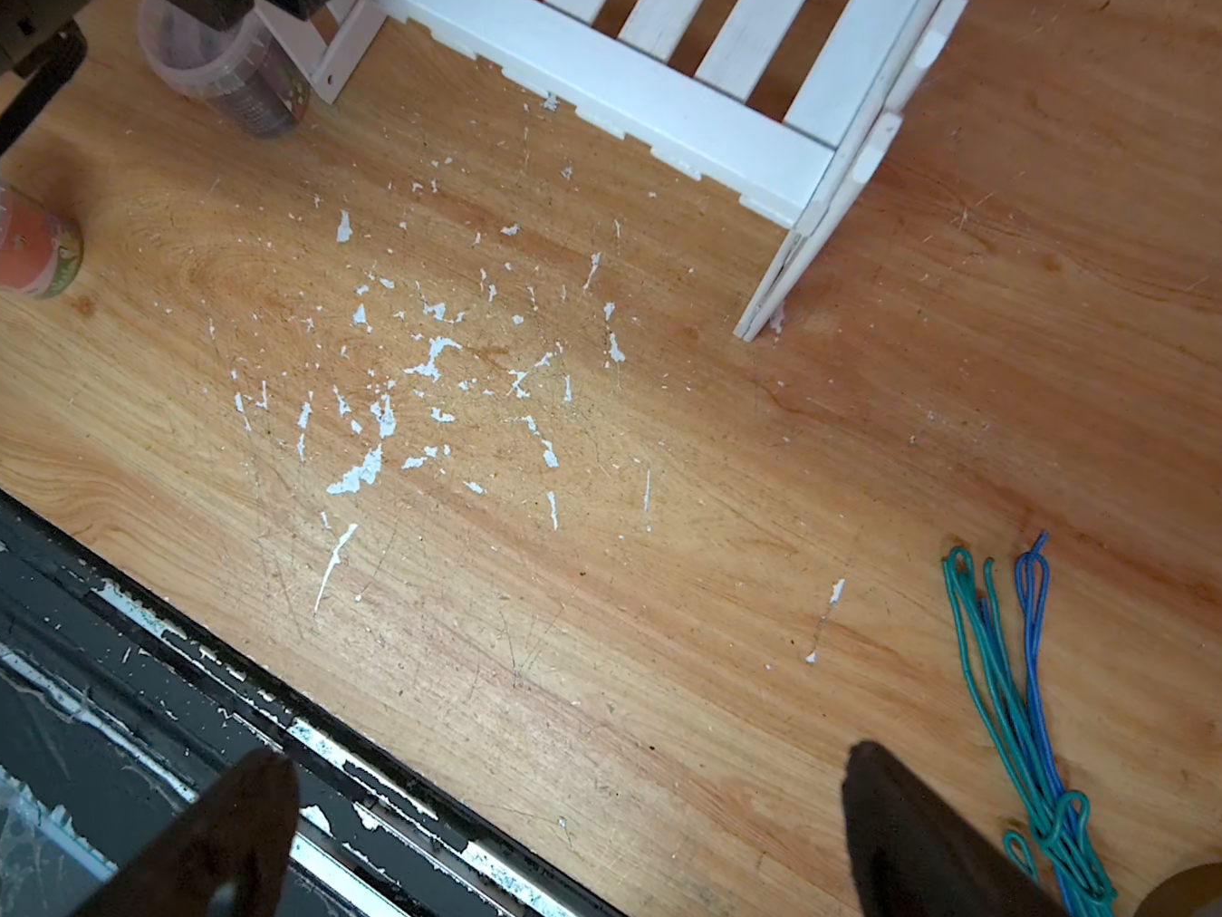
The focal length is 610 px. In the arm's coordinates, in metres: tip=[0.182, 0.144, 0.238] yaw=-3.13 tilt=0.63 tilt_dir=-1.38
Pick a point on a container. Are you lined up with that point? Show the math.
Container: pixel (234, 70)
Going straight down, the gripper lands at: (620, 607)
Offset right in the image ≈ -0.201 m
Offset up in the image ≈ 0.258 m
Image right, in the arm's axes = (cos(yaw), sin(yaw)) = (cos(-3.13), sin(-3.13)) = (-1.000, -0.012)
Image up, in the arm's axes = (-sin(yaw), cos(yaw)) = (0.012, -1.000)
Move = offset right × image right + offset up × image up = -0.201 × (-1.000, -0.012) + 0.258 × (0.012, -1.000) = (0.204, -0.256) m
Goal = tip + move = (0.182, 0.144) + (0.204, -0.256) = (0.386, -0.112) m
Length of the move = √(0.204² + (-0.256)²) = 0.327 m
Lined up (within 0.02 m)? 0.327 ≥ 0.02, so no
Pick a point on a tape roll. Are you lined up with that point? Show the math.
Tape roll: pixel (1212, 901)
Going straight down, the gripper lands at: (620, 607)
Offset right in the image ≈ 0.250 m
Offset up in the image ≈ -0.105 m
Image right, in the arm's axes = (cos(yaw), sin(yaw)) = (cos(-3.13), sin(-3.13)) = (-1.000, -0.012)
Image up, in the arm's axes = (-sin(yaw), cos(yaw)) = (0.012, -1.000)
Move = offset right × image right + offset up × image up = 0.250 × (-1.000, -0.012) + (-0.105) × (0.012, -1.000) = (-0.251, 0.102) m
Goal = tip + move = (0.182, 0.144) + (-0.251, 0.102) = (-0.069, 0.246) m
Length of the move = √((-0.251)² + 0.102²) = 0.271 m
Lined up (within 0.02 m)? 0.271 ≥ 0.02, so no
